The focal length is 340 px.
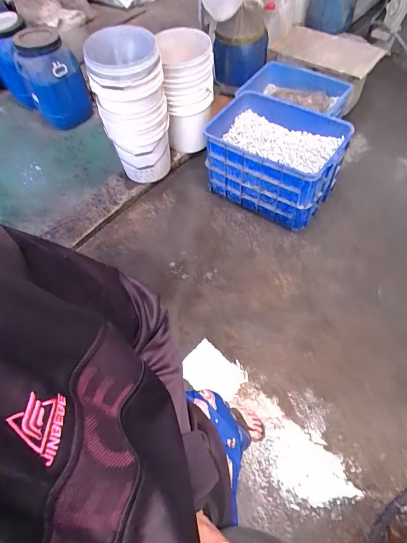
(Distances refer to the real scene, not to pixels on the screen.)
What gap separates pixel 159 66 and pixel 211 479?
59.64 inches

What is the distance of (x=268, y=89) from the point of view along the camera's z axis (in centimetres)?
210.0

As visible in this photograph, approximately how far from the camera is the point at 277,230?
174.1 cm

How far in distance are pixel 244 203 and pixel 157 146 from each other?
1.723 feet

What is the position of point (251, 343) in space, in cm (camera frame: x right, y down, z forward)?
(20.9, 31.3, 148.4)

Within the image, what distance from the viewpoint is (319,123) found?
1837 millimetres

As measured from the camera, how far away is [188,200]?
6.292 ft

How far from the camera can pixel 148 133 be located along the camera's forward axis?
1587 millimetres

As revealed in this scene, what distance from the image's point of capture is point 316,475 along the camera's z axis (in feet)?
3.86

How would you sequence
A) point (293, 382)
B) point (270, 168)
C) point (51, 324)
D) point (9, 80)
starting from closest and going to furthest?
point (51, 324)
point (293, 382)
point (270, 168)
point (9, 80)

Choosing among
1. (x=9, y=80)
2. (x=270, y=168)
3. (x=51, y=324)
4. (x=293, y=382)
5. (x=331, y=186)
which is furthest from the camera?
(x=9, y=80)

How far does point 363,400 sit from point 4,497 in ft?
4.90

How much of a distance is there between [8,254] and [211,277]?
1.45 m

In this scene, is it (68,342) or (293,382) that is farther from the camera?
(293,382)

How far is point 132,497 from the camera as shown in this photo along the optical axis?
221 millimetres

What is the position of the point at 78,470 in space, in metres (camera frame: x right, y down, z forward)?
(-0.073, 0.117, 0.199)

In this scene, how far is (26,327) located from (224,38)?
2229 mm

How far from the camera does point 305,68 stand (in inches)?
77.14

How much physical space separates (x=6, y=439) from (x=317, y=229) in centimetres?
169.8

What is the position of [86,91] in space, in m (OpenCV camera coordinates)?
(-0.757, -1.157, 2.191)

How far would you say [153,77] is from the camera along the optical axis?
4.589 ft

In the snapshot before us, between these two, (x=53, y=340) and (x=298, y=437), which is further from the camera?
(x=298, y=437)

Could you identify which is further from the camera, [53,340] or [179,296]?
[179,296]
